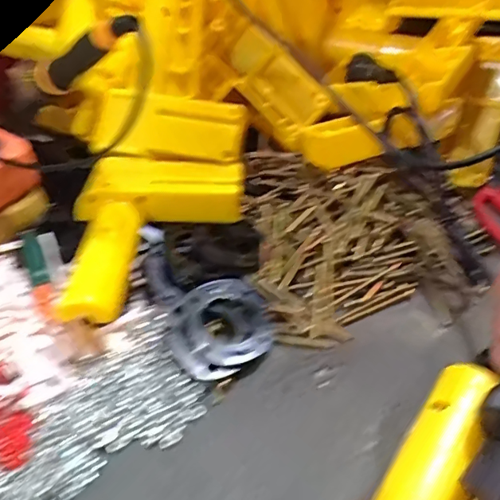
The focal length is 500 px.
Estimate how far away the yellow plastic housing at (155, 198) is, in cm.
34.1
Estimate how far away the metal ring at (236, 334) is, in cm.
30.6
